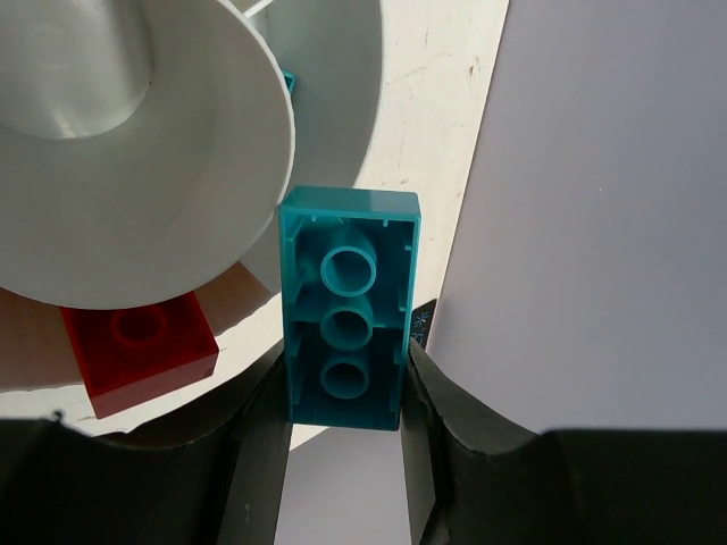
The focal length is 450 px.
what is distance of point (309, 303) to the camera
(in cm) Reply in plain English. It's about 11.3 cm away.
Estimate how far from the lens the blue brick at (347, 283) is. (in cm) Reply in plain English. Estimated at 10.8 cm.
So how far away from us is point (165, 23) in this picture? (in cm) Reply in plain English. Close to 13.2 cm.
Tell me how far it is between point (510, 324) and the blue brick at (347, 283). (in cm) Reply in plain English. I get 30.4 cm.
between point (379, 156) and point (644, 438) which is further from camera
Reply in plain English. Point (379, 156), I'd say.
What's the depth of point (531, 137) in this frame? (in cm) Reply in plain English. It's about 29.8 cm away.
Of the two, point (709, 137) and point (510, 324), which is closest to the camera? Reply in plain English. The closer one is point (709, 137).
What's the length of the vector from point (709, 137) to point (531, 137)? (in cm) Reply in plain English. Roughly 10.2 cm.
